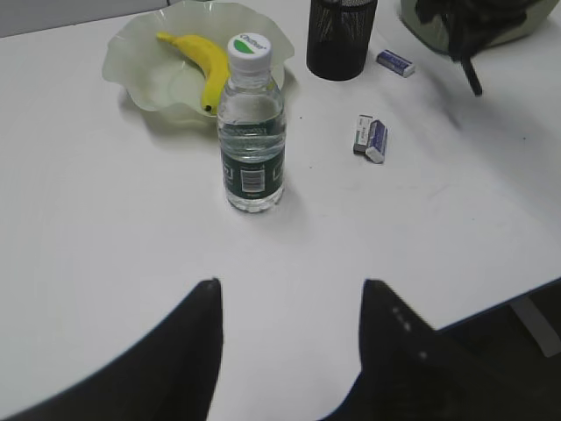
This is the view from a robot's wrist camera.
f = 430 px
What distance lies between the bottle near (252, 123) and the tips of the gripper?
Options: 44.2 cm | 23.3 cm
23.3 cm
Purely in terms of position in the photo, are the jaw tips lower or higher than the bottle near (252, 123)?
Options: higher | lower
lower
